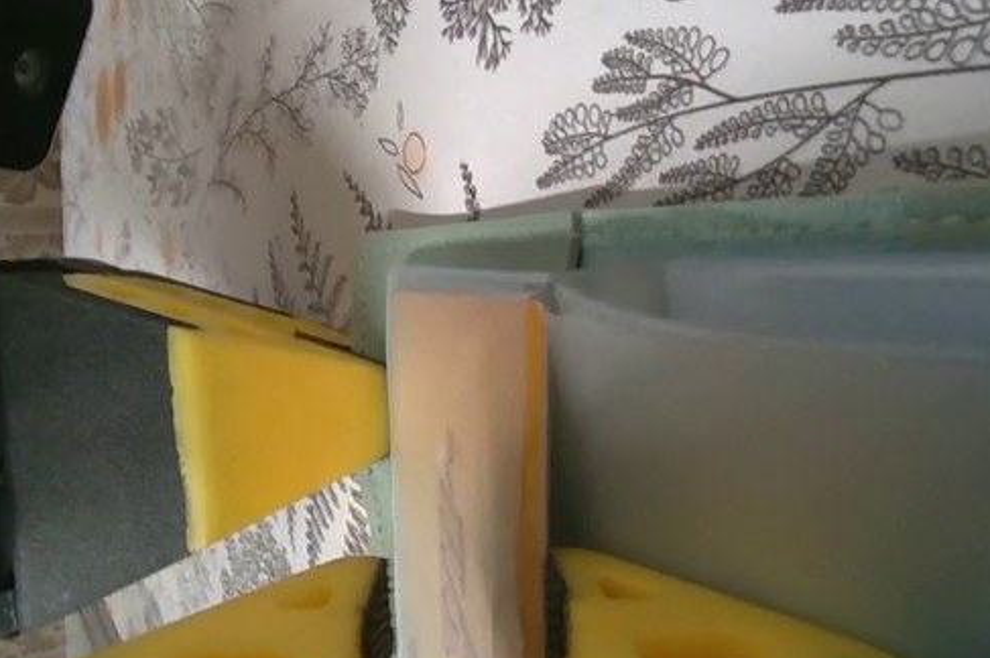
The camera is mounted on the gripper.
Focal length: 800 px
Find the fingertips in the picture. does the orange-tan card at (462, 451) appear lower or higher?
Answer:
Higher
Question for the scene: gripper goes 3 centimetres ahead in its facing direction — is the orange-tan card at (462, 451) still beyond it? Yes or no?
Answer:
No
